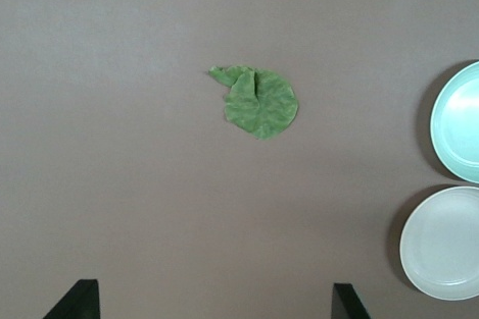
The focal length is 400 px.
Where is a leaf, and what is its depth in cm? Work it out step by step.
Location: (261, 105)
Edge pixels: (246, 66), (272, 137)
Size in the image = √((272 - 246)² + (137 - 66)²) = 76 px
Actual size ≈ 11.9 cm
Depth = focal length · actual size / size in the image = 400 · 11.9 / 76 = 62.6 cm
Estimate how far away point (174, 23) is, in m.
0.611
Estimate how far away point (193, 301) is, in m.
0.678
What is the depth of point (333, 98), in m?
0.632
